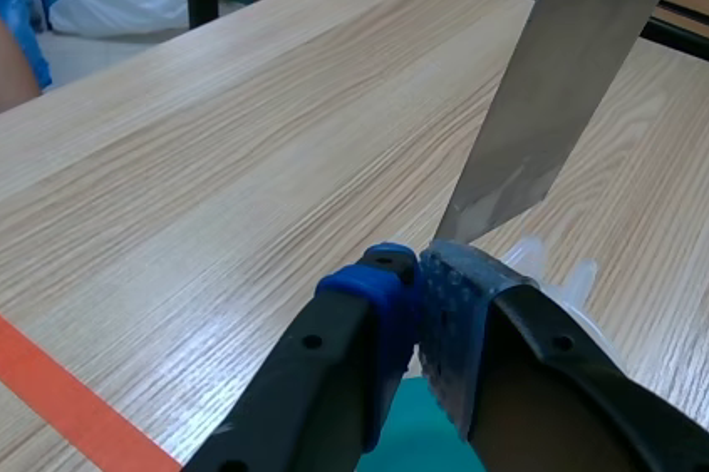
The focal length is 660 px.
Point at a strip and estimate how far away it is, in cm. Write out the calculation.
Location: (123, 452)
Edge pixels: (6, 384), (37, 348)
Apparent span = sqrt((37 - 6)^2 + (384 - 348)^2) = 48 px
Physical span: about 1.9 cm
Depth = focal length * physical span / apparent span = 660 * 1.9 / 48 = 26.1 cm
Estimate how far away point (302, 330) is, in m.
0.094
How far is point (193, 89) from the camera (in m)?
0.447
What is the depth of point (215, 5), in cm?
133.6
